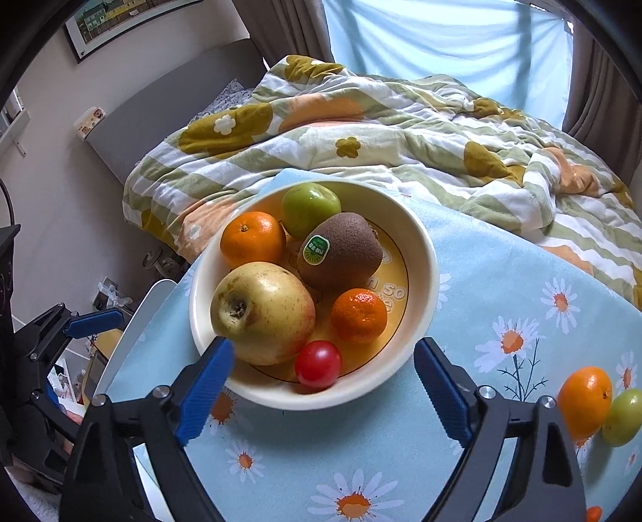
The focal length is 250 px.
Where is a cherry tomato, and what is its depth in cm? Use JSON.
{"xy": [318, 364], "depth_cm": 14.2}
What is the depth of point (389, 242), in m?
0.207
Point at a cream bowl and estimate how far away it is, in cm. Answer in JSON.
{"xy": [425, 257], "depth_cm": 16.4}
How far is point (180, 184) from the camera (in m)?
0.653
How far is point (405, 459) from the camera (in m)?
0.126
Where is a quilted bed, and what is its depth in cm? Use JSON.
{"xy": [401, 133], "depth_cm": 52.8}
